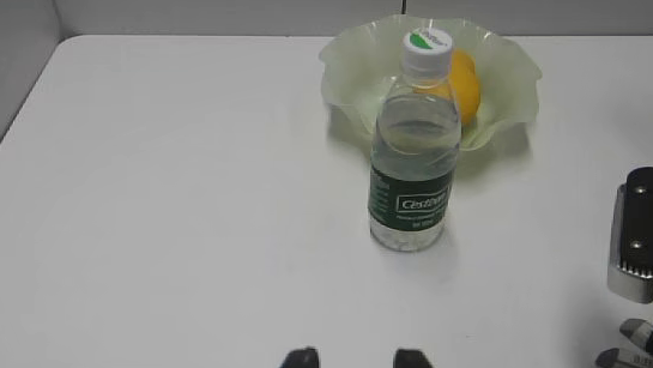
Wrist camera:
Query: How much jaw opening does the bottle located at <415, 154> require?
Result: Somewhere near 58 millimetres.
